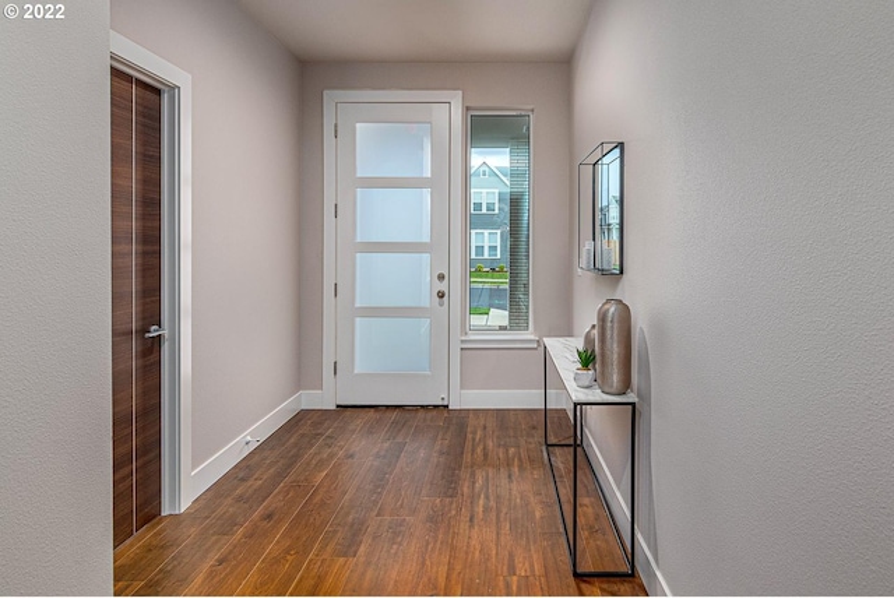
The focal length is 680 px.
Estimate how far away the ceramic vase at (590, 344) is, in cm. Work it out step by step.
Endpoints: (591, 324), (591, 368)
Physical size ≈ 22.2 cm
Apparent size = 368 − 324 = 44 px
Distance from the camera = focal length × physical size ÷ apparent size = 680 × 22.2 ÷ 44 = 343.1 cm
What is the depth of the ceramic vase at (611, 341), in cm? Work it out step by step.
Endpoints: (613, 298), (613, 395)
Physical size ≈ 37.7 cm
Apparent size = 395 − 298 = 97 px
Distance from the camera = focal length × physical size ÷ apparent size = 680 × 37.7 ÷ 97 = 264.3 cm
